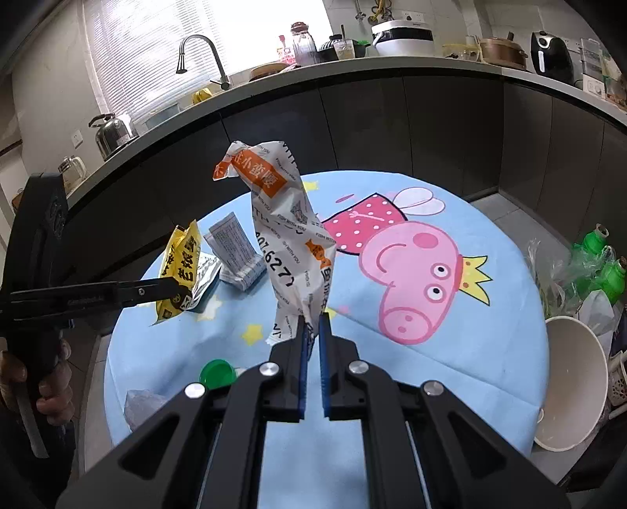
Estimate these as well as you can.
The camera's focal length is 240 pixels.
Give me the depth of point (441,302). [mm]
191 mm
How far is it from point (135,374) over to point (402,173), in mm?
1072 mm
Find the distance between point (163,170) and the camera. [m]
0.687 m
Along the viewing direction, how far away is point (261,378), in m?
0.073 m
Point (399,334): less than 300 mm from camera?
yes
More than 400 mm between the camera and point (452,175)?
yes
